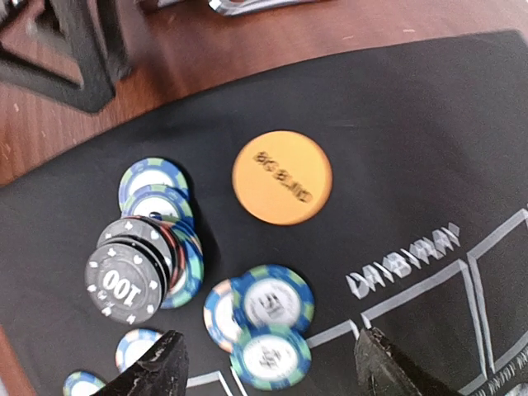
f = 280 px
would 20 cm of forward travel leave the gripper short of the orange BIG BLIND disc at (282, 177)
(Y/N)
N
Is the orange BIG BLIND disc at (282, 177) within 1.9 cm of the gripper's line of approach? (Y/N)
N
